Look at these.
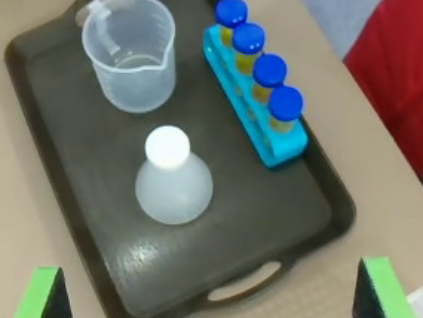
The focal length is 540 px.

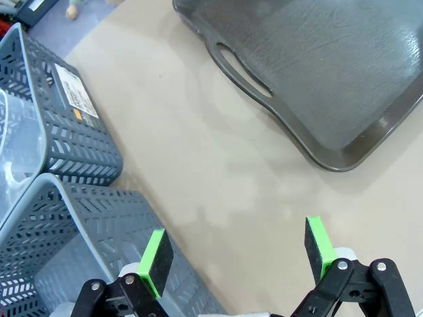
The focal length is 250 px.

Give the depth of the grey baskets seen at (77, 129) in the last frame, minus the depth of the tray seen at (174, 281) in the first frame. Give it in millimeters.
-350 millimetres
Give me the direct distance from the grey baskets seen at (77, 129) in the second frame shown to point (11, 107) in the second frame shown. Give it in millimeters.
86 millimetres
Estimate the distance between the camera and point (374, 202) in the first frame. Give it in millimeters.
598 millimetres
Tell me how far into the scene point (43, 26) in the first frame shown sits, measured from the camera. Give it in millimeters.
639 millimetres
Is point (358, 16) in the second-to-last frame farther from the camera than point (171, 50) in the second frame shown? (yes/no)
Yes
